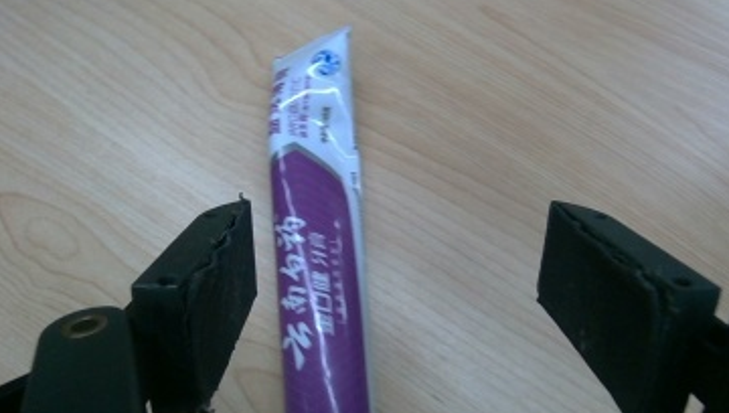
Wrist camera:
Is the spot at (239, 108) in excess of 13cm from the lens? yes
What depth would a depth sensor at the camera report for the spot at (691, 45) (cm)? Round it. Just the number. 25
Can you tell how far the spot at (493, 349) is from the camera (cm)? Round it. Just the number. 18
